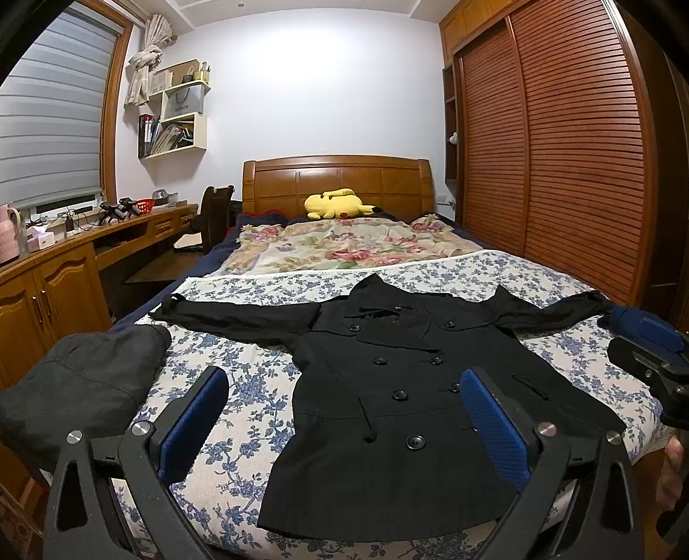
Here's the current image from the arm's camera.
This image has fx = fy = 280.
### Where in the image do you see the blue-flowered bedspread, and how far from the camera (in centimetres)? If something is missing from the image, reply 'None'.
[242, 382], 41.8 cm

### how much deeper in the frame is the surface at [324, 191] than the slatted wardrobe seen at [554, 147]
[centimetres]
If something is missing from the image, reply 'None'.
112.2

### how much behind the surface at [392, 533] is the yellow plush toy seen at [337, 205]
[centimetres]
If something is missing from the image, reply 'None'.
162.6

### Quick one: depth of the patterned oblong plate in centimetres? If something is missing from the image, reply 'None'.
None

